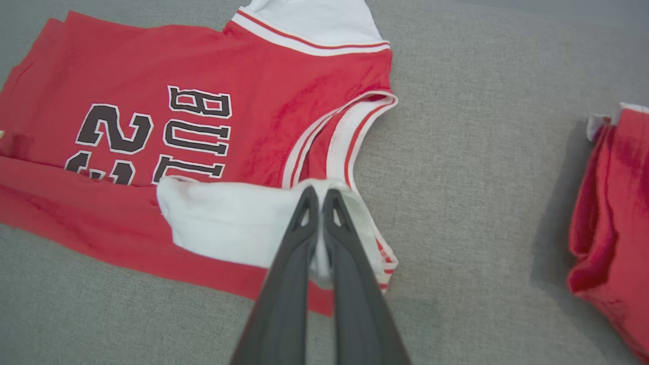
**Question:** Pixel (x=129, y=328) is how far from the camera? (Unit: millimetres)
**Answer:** About 183 mm.

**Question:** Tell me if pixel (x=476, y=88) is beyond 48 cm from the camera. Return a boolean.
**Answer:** False

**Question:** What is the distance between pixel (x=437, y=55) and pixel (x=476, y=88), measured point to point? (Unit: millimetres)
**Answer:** About 47 mm.

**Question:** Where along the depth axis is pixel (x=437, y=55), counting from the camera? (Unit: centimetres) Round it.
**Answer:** About 23 cm.

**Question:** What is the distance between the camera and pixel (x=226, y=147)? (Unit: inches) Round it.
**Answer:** About 8 in.

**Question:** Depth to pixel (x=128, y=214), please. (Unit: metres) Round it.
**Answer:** About 0.18 m.

